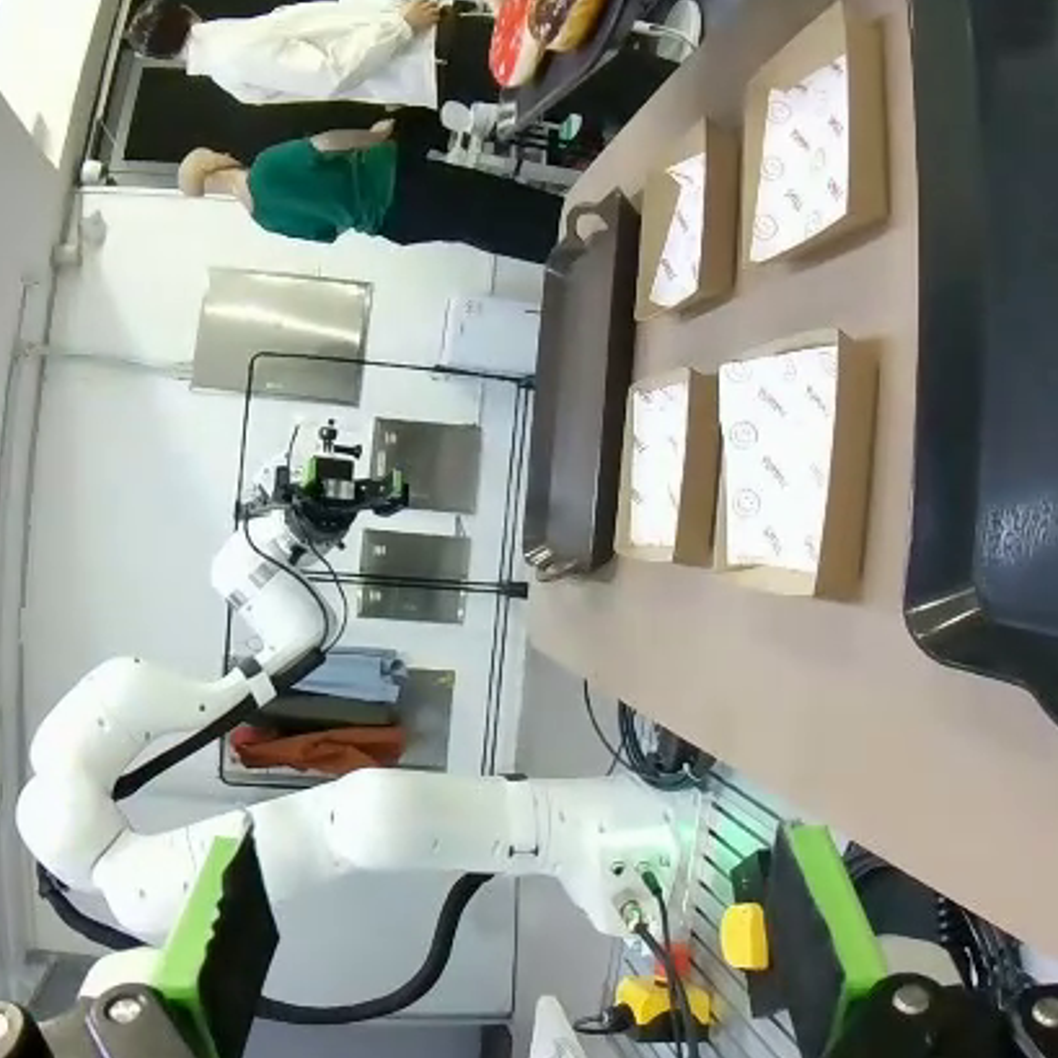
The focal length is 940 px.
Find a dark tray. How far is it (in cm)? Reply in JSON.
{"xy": [572, 353], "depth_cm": 102.3}
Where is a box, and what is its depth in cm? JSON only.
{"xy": [813, 120], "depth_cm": 50.5}
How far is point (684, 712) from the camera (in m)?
0.686
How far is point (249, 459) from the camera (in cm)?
406.8
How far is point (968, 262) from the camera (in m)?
0.375
